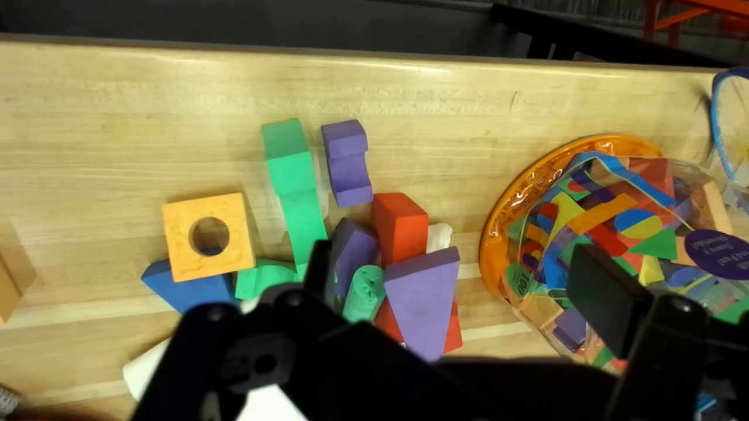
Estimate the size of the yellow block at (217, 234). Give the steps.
Actual size ≈ 7.4 cm
Opposite edges: (167, 244), (248, 228)
Size in pixels = √((248 - 167)² + (244 - 228)²) = 83 px
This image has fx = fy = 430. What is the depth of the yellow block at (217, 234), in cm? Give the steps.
Distance = focal length · actual size / size in pixels = 430 · 7.4 / 83 = 38.3 cm
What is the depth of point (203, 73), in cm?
36.8
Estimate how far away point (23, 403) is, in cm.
50.0
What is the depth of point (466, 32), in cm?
146.2
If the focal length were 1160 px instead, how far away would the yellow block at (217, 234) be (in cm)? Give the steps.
Distance = focal length · actual size / size in pixels = 1160 · 7.4 / 83 = 103.4 cm
